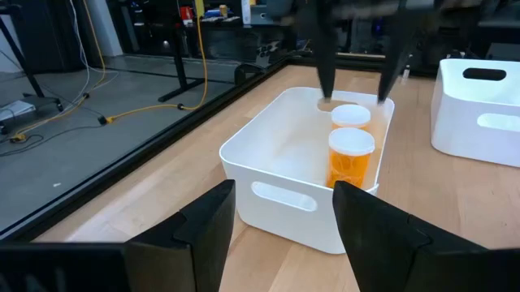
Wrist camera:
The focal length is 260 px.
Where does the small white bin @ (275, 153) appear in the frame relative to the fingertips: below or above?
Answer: Above
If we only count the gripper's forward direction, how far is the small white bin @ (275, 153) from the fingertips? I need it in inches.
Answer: Roughly 9.3 inches
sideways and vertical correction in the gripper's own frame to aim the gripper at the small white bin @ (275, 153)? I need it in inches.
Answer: Right 0.2 inches, then down 2.9 inches
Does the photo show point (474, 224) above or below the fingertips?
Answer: Below
